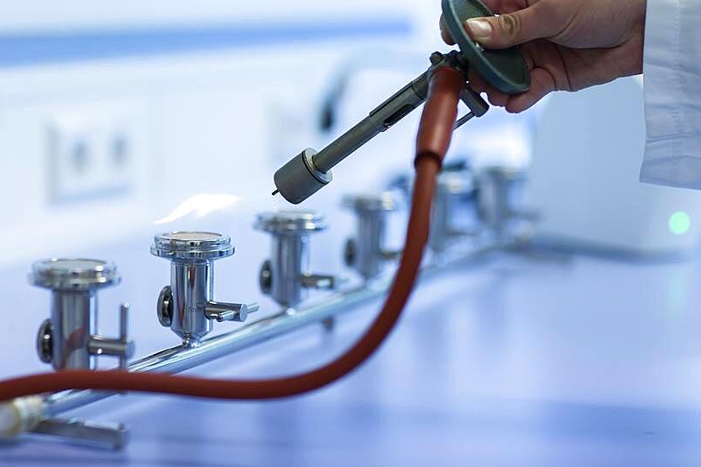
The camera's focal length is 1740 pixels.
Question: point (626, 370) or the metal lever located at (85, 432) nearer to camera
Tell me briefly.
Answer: The metal lever located at (85, 432) sits closer.

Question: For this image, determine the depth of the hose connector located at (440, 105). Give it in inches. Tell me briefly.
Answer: That's 41.7 in.

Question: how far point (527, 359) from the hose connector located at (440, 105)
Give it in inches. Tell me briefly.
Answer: That's roughly 13.9 in.

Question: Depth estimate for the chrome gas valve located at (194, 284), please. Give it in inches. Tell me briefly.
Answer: Around 46.0 in.

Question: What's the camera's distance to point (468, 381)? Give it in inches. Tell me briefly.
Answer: I'd say 50.4 in.

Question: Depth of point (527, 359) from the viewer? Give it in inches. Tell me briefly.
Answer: 52.9 in.

